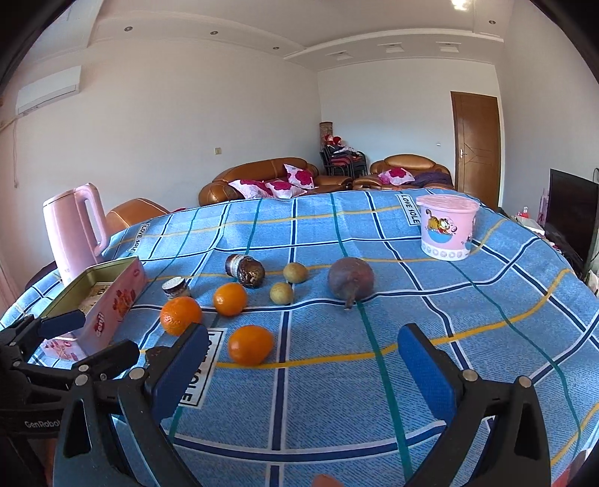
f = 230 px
What's the range from the camera to the point at (416,88)?
Answer: 2.83 m
Answer this for the image: the point at (279,111) closer to the camera than the point at (360,424)?
Answer: Nope
Distance of the point at (453,139) from the lens?
Answer: 2.89 m
Which is closer to the camera if you compare the point at (246,391) and the point at (377,287)?
Answer: The point at (246,391)
Camera distance of the point at (117,205)?
Answer: 1.69 m
What distance separates the point at (117,205) from the point at (246,391)?
Answer: 2.45 m
